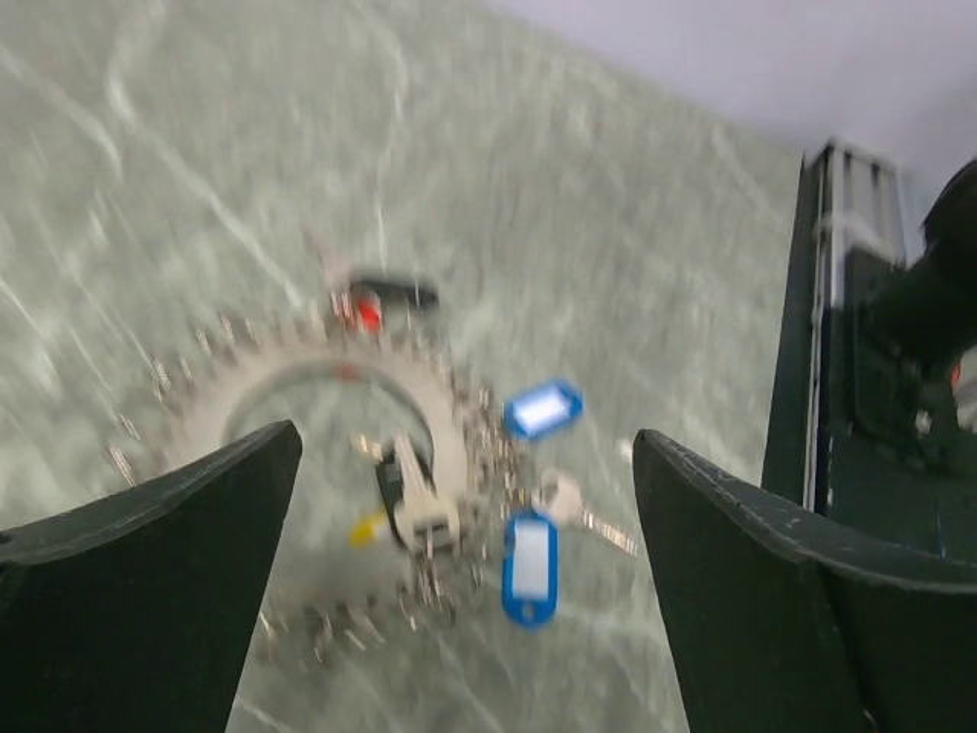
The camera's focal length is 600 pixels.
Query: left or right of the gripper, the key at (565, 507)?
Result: right
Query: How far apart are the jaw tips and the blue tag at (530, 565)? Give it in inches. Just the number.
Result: 5
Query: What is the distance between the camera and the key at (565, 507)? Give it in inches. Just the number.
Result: 11
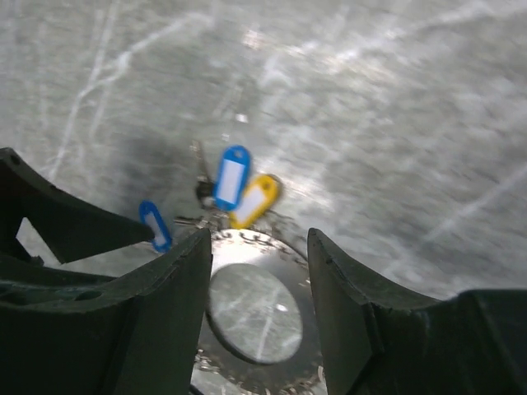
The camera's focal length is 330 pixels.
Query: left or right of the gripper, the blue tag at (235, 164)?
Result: left
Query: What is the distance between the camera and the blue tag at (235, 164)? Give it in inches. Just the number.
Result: 9
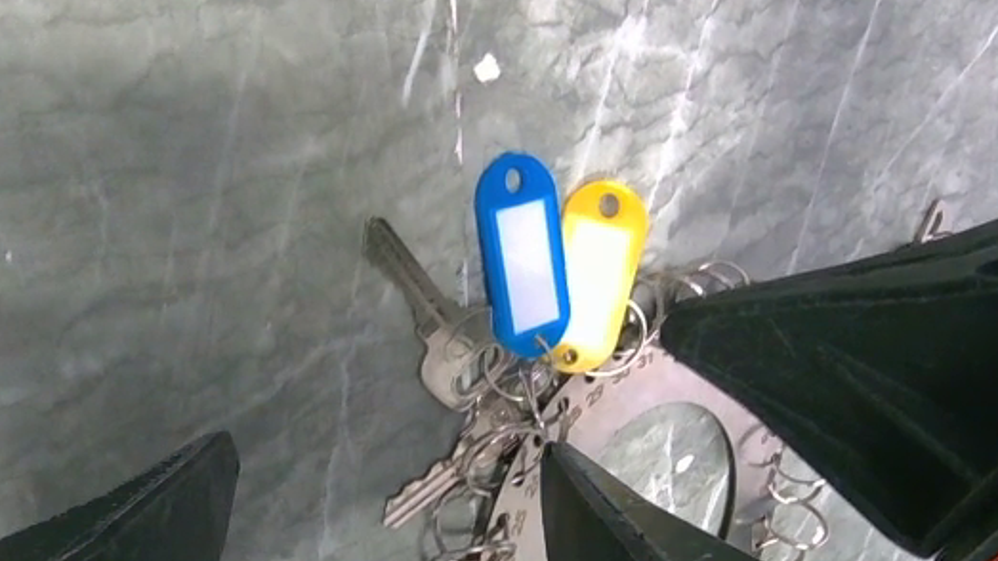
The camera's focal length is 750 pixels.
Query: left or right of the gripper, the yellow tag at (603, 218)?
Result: right
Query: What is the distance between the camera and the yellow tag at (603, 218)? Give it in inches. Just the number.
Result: 7
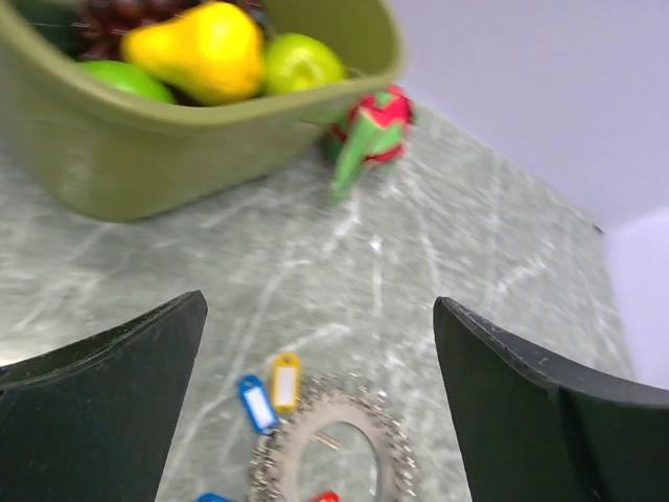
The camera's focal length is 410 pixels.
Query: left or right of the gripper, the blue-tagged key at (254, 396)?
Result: left
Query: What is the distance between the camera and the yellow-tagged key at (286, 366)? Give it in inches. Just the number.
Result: 14
